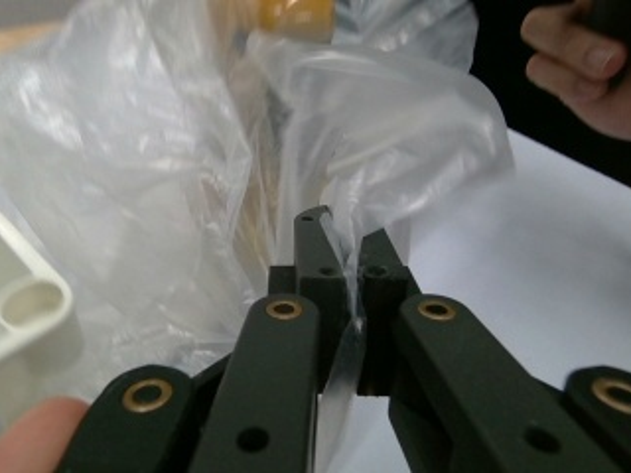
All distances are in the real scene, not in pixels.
The spot at pixel (162, 229) and the spot at pixel (44, 144) are 9.8cm apart.
Measured from the camera, the farther of the spot at pixel (450, 267) and the spot at pixel (166, 377) is the spot at pixel (450, 267).
In this image, the depth of the spot at pixel (306, 320) is roughly 7.3cm.
From the look of it, the spot at pixel (531, 310) is 25.8cm from the camera.
The actual distance between the spot at pixel (531, 310) and the spot at pixel (166, 377) is close to 24.8cm.
In camera coordinates, the spot at pixel (549, 280) has a depth of 27.9cm.
Measured in 3D, the distance from the spot at pixel (450, 267) to the spot at pixel (306, 320) is 21.6cm.
